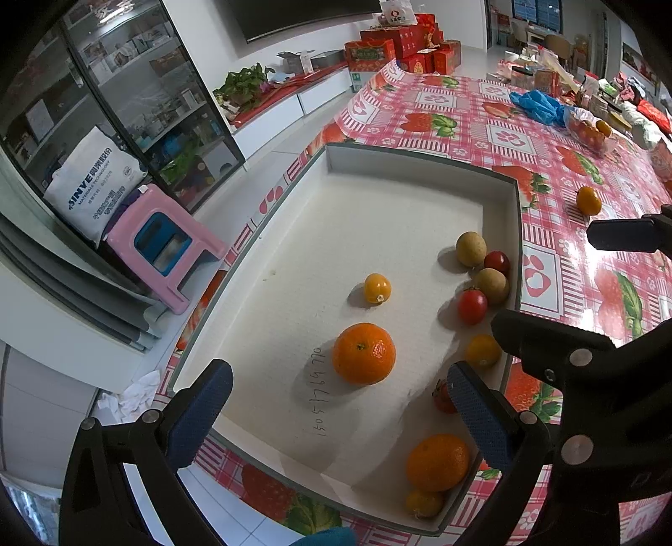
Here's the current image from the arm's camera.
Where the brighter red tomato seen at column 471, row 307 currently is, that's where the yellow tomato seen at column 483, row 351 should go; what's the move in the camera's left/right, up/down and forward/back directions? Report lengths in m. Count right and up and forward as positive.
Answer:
(-0.003, 0.028, 0.015)
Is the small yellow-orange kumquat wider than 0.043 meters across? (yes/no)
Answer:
No
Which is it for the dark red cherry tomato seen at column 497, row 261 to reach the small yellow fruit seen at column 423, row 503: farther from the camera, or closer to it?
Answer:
closer
